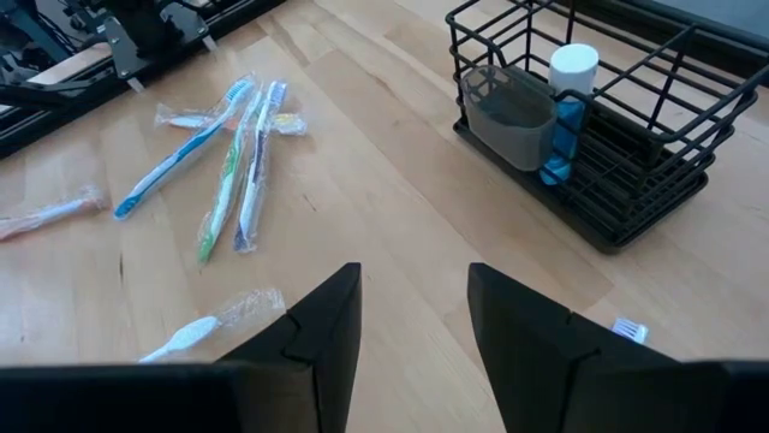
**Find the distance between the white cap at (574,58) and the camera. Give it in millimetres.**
Roughly 195 millimetres.

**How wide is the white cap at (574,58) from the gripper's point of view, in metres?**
Approximately 0.02 metres.

